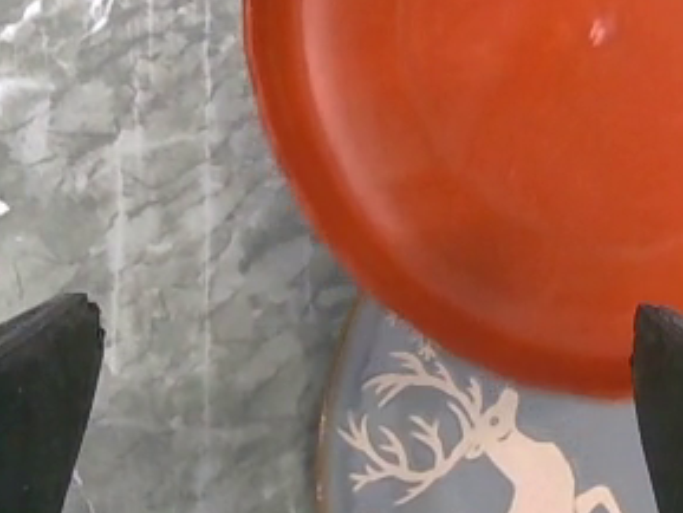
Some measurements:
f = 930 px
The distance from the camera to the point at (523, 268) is 8.4 in.
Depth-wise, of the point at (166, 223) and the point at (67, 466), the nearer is the point at (67, 466).
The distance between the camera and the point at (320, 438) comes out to 11.4 in.
